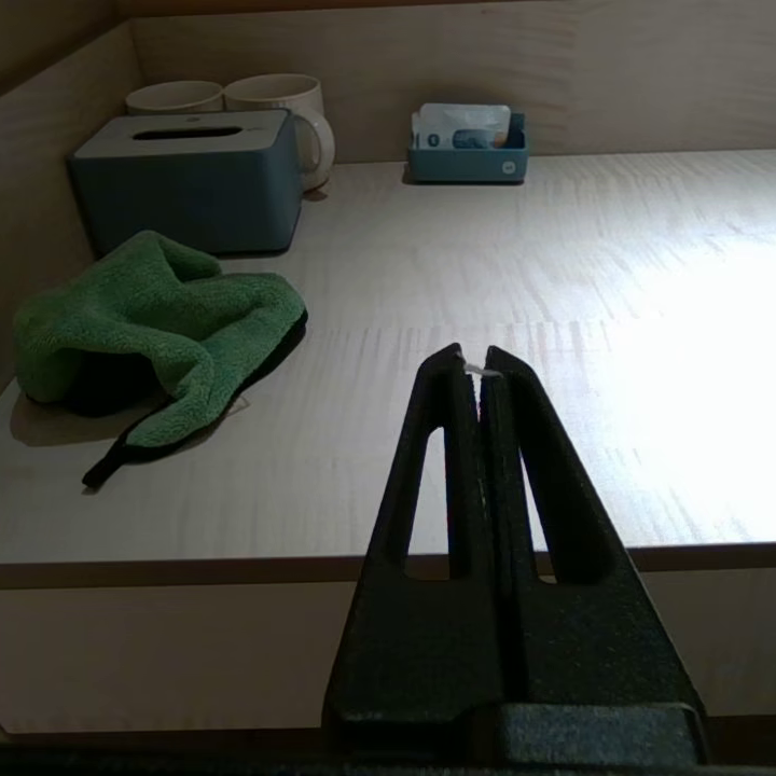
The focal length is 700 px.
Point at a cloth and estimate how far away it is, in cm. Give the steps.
Pixel: (160, 323)
Edge pixels: (56, 407), (257, 273)
Apparent size = √((257 − 56)² + (407 − 273)²) = 242 px
Actual size ≈ 15.2 cm
Distance = focal length × actual size / apparent size = 700 × 15.2 / 242 = 44.0 cm
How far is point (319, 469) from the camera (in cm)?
38.5
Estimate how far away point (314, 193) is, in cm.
69.1
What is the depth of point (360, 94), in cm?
70.8
